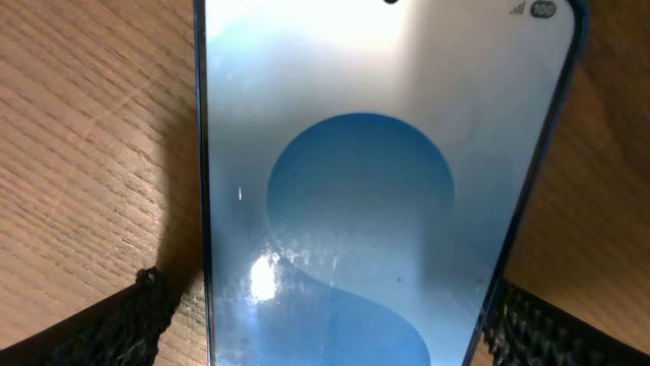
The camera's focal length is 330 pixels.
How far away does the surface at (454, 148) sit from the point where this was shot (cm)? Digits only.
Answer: 7.8
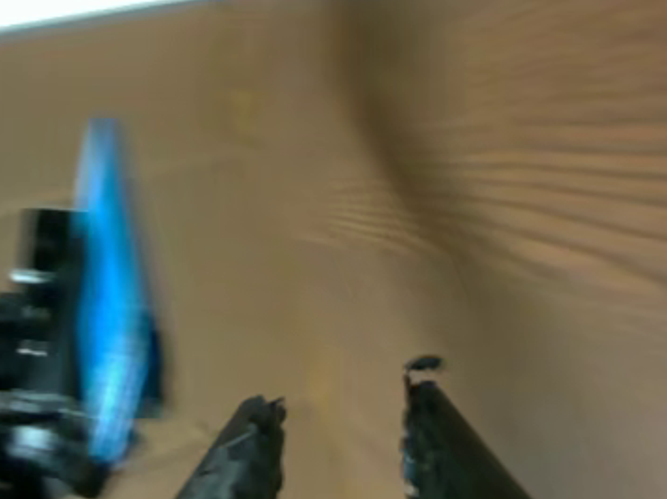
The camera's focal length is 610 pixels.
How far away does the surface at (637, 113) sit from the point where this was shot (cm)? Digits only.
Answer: 22.3
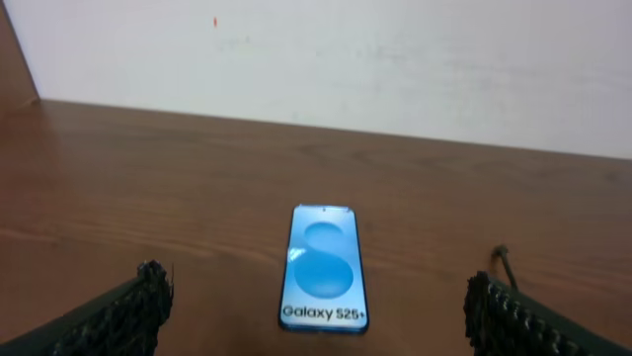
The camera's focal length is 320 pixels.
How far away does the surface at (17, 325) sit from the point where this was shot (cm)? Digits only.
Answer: 24.1
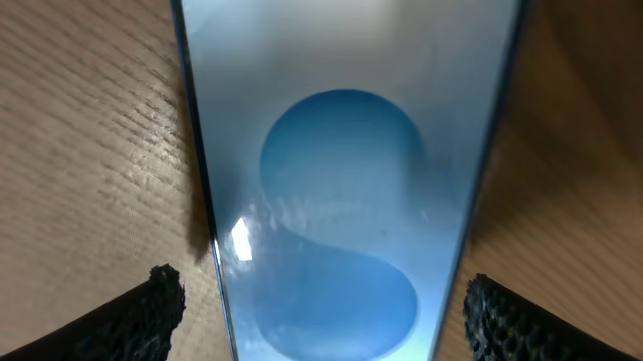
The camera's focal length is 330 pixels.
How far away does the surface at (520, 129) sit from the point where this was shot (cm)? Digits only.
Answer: 9.2
